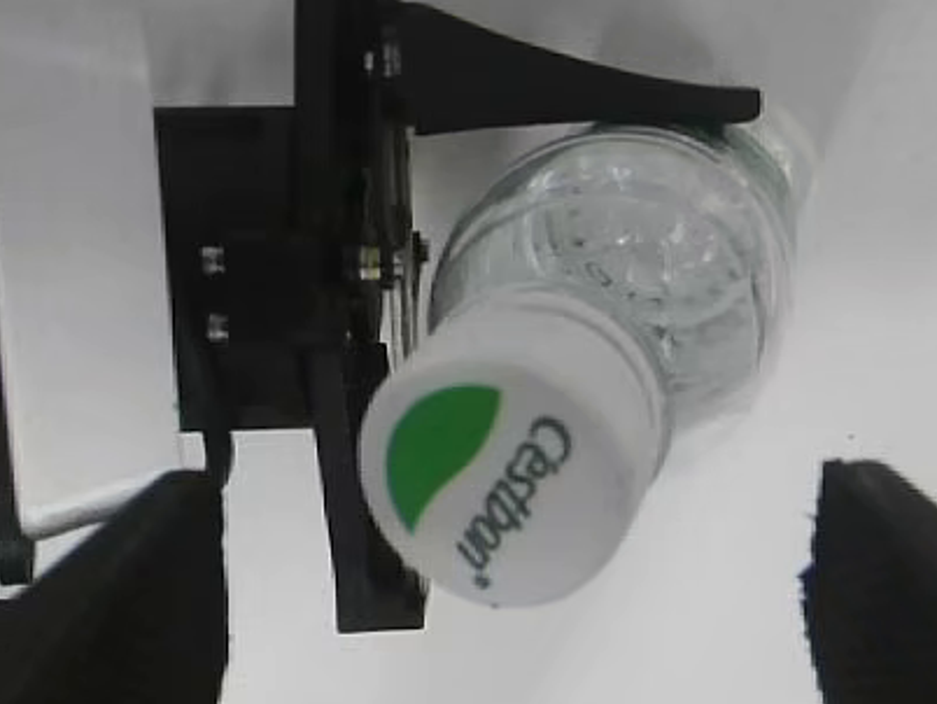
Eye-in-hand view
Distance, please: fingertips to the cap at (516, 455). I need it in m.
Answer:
0.010
